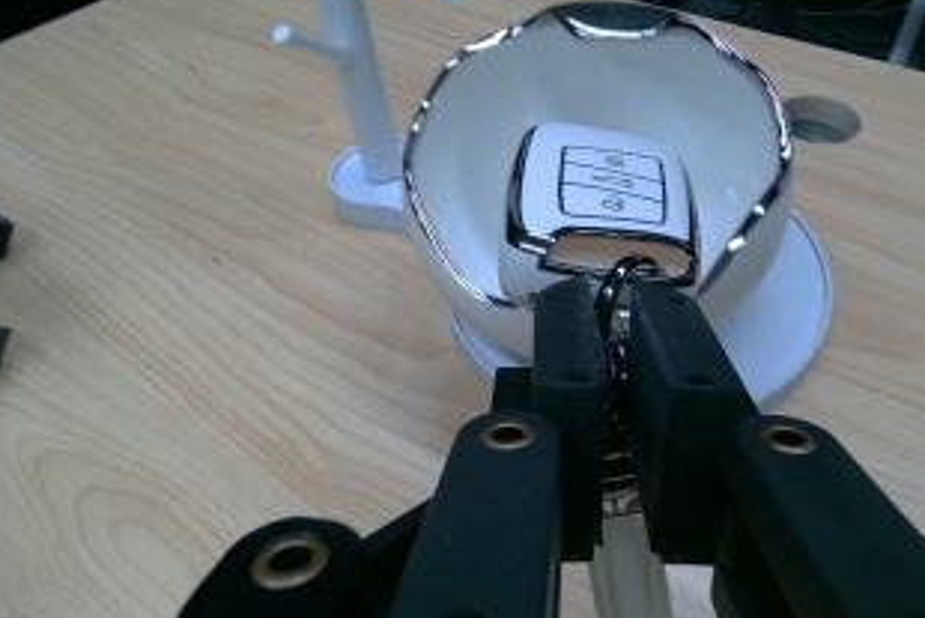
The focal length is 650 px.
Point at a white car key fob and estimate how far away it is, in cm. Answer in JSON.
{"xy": [598, 207], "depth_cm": 14.0}
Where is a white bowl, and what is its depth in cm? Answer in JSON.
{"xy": [607, 67], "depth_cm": 24.8}
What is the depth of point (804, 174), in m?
0.35
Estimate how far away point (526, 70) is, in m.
0.25
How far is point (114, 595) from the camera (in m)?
0.22
